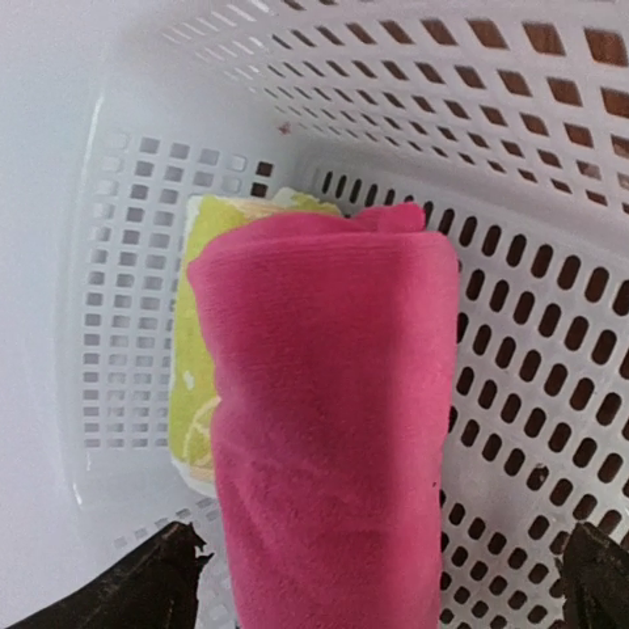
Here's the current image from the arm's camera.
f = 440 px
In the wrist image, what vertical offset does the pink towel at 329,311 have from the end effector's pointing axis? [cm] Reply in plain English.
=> About 4.7 cm up.
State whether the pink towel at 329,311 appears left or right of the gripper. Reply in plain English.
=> Left, as far as I can tell.
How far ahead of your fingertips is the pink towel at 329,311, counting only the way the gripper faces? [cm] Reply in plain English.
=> 3.5 cm or so.
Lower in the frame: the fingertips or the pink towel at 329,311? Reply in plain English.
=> The fingertips are lower in the frame.
